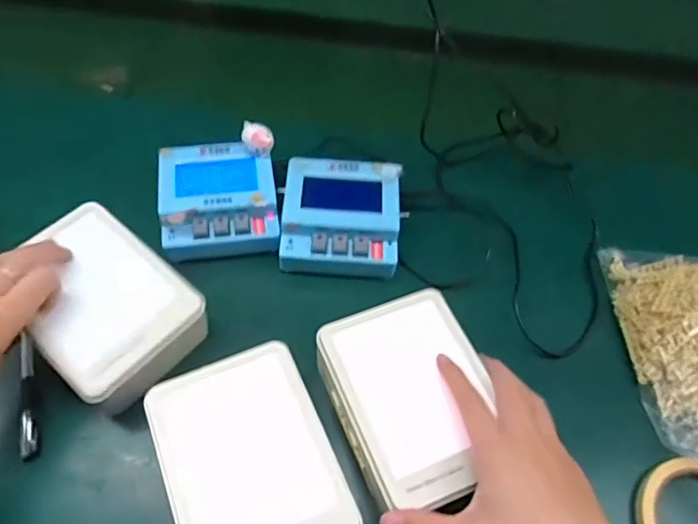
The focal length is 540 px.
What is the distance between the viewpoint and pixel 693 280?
0.46 meters

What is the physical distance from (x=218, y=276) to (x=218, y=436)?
15.7 cm

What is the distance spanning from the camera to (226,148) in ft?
1.60

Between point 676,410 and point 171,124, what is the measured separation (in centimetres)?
63.8

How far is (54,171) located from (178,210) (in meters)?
0.31

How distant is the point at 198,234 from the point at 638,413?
38.3 centimetres

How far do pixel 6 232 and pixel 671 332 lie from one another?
67.4cm

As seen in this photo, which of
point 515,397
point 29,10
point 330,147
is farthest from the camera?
point 29,10

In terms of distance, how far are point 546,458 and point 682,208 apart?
73.7cm

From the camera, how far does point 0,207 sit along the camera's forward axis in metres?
0.60

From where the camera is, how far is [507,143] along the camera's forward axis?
1.817ft

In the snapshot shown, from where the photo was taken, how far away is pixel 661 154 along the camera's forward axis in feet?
2.81

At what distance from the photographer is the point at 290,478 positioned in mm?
340

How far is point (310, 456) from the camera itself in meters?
0.35

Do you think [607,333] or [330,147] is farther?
[330,147]

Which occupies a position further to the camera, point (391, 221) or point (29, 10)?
point (29, 10)

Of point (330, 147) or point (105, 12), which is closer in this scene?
point (330, 147)

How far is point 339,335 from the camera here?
0.39 metres

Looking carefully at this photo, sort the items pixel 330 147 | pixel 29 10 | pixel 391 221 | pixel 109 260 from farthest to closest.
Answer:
pixel 29 10 > pixel 330 147 > pixel 391 221 > pixel 109 260

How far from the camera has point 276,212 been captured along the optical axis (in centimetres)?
47.1

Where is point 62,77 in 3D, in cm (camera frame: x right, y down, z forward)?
(-36.0, -23.1, 66.0)

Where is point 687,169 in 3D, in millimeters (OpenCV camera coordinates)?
(526, -144, 863)

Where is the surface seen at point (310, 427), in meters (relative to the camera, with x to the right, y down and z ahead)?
(-0.026, 0.109, 0.355)
